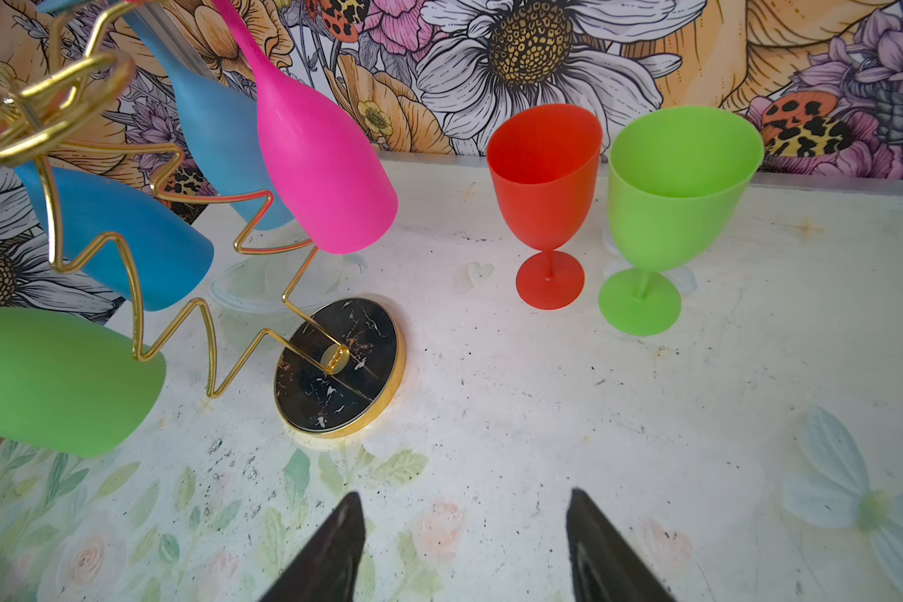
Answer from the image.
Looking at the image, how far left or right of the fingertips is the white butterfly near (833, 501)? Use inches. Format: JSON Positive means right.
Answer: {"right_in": 10.5}
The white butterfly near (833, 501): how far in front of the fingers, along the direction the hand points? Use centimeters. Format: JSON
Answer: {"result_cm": 9.8}
